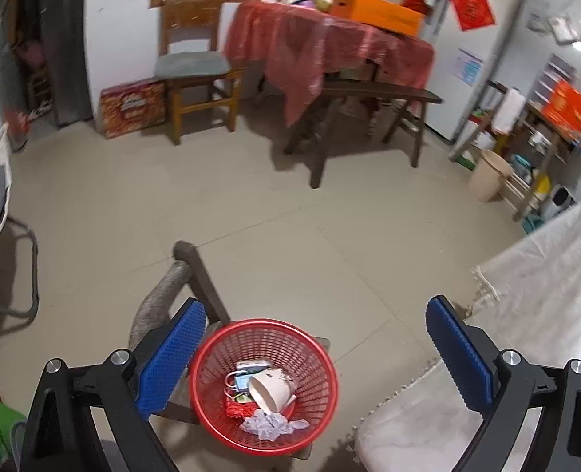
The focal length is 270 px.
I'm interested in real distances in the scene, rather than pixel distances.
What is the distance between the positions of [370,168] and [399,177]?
0.606 feet

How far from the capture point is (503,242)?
4.207 feet

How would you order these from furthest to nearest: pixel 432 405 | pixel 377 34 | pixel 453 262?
pixel 453 262 → pixel 377 34 → pixel 432 405

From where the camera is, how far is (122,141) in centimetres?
133.6

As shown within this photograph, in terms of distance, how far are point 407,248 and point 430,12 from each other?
90.06 inches

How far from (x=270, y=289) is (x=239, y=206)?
408mm

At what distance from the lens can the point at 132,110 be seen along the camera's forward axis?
1313 millimetres

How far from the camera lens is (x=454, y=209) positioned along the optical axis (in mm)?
1393

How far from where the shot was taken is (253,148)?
1440mm

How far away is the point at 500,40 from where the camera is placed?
3.947ft

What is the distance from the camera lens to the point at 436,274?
3.495 ft

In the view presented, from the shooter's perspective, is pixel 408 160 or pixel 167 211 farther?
pixel 408 160

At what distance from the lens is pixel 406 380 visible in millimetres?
758

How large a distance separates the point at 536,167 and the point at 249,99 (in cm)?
220.8

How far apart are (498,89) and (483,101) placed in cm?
23.4

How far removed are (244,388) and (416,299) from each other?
0.785m

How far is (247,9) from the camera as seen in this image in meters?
1.132

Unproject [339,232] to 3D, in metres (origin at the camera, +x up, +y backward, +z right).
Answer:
(0.017, -1.144, 0.206)

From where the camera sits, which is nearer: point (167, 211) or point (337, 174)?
point (167, 211)

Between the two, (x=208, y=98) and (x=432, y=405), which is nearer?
(x=432, y=405)

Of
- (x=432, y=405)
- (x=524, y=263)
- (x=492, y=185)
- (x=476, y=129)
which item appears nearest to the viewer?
(x=432, y=405)

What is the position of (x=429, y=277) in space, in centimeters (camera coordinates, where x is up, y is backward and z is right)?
(-18.3, -105.1, 58.7)

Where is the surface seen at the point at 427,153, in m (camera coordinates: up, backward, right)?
(0.604, -1.772, 1.004)
